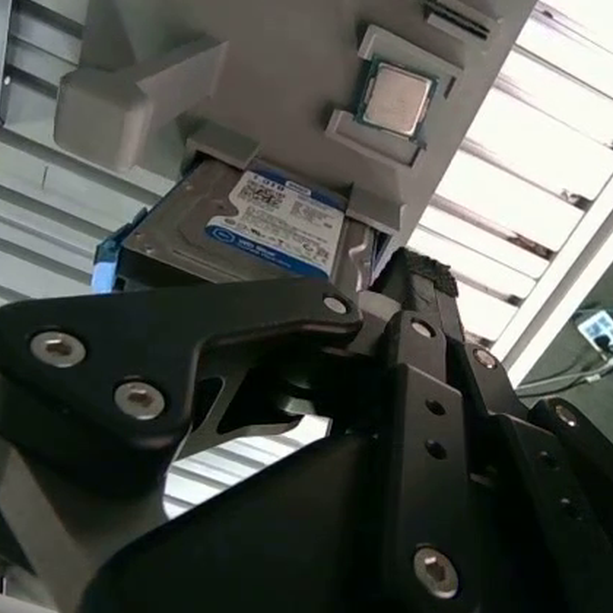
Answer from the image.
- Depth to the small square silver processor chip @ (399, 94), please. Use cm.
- 31.6 centimetres.
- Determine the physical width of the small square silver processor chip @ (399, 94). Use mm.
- 33 millimetres.
